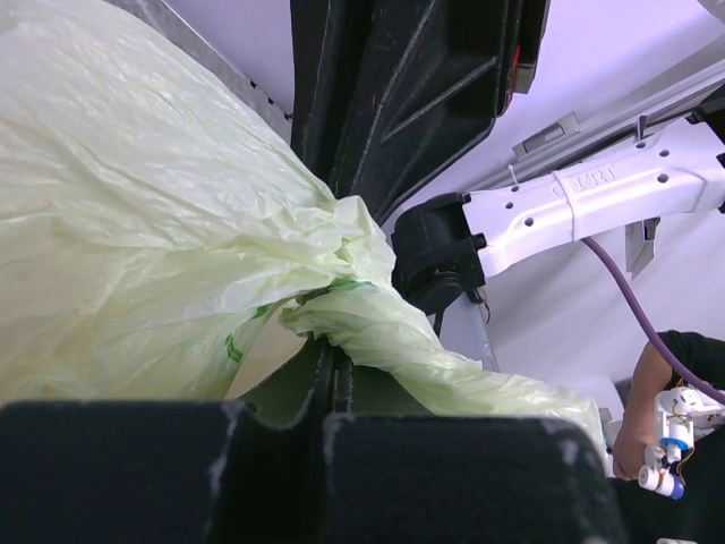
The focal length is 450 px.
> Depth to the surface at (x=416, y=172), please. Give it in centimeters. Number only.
13.1
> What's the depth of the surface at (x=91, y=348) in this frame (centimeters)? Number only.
10.8
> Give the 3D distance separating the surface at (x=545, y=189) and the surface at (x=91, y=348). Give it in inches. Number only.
13.7
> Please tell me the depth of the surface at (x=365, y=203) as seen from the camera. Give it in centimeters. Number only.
11.6
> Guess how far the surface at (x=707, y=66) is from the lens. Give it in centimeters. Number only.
62.2
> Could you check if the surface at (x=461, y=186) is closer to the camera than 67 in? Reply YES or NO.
YES.
